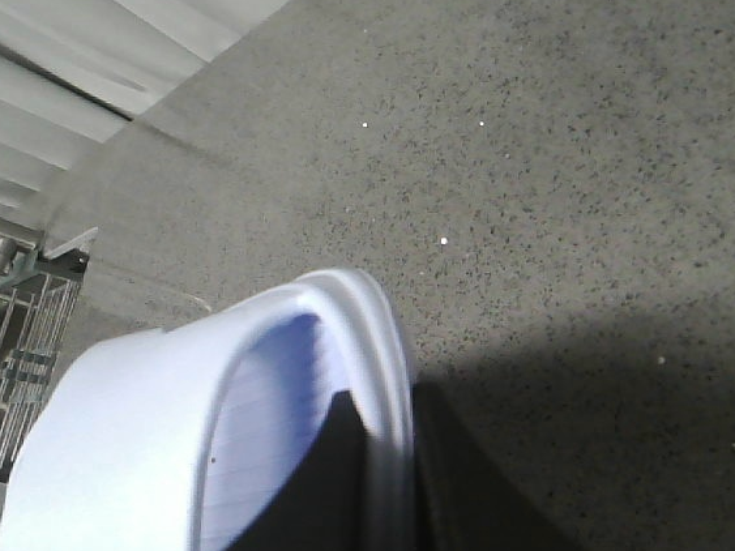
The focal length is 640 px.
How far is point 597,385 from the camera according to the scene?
0.283 m

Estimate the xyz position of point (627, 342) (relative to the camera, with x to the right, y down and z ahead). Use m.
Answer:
(0.114, 0.030, 0.279)

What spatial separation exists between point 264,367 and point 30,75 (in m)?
0.945

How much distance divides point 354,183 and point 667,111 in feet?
0.771

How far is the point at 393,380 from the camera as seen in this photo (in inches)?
4.21

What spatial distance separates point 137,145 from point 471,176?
66.6 centimetres

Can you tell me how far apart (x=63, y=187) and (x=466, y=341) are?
1.015 m

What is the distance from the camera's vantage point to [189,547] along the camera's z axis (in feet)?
0.382

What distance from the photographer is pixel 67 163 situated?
1.154 m

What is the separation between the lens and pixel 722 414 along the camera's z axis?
0.791 feet

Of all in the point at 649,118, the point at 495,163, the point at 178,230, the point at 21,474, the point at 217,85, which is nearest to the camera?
the point at 21,474

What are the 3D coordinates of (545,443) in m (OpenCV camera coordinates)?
(0.081, 0.076, 0.292)

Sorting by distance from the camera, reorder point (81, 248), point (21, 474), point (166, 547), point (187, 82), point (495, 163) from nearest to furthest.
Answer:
point (166, 547), point (21, 474), point (495, 163), point (187, 82), point (81, 248)

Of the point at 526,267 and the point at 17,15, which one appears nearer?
the point at 526,267

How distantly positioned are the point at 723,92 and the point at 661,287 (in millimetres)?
95

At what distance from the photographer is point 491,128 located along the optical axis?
390 mm

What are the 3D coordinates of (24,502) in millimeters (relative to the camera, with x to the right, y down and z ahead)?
(-79, 52, 153)

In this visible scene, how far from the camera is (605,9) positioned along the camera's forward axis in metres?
0.355

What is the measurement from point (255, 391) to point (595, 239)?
0.207 m

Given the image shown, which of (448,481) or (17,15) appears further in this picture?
(17,15)

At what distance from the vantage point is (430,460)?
87 millimetres

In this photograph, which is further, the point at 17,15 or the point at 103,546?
the point at 17,15

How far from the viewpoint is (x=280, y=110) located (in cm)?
61.9
